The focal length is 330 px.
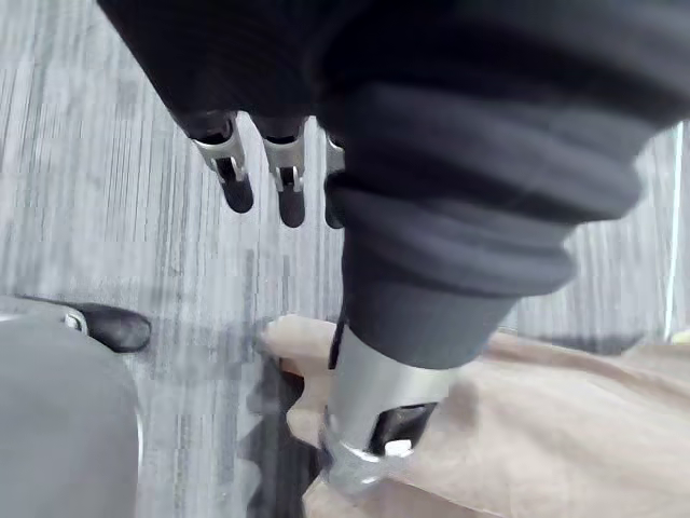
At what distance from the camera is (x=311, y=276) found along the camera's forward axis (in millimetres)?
629

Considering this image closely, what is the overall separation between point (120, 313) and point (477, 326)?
0.592m

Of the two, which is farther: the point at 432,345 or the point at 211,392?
the point at 211,392

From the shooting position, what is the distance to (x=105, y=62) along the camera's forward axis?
1.776 feet

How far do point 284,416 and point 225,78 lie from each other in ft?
1.991

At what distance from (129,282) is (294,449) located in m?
0.399

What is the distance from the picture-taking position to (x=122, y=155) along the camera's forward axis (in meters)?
0.537

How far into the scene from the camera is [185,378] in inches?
21.11

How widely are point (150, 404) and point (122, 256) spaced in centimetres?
23.8

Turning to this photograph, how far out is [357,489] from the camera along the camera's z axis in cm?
10.9

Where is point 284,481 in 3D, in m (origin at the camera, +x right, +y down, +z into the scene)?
(-0.122, 0.374, 0.574)

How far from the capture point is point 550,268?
0.055 metres

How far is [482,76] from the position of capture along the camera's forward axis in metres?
0.039

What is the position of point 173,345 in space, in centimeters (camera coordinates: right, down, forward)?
(-29.5, 12.6, 53.4)

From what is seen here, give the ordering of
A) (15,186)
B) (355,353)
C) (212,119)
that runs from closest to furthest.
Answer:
(355,353) < (212,119) < (15,186)

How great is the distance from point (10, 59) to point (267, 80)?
0.729 m

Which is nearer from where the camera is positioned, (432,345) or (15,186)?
(432,345)

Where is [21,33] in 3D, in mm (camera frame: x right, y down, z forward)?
(-528, -372, 501)

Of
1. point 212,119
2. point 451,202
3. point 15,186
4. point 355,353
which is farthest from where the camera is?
point 15,186

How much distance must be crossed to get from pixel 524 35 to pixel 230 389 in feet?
2.025

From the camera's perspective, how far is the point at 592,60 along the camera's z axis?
35mm

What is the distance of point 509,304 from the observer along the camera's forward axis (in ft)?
0.207
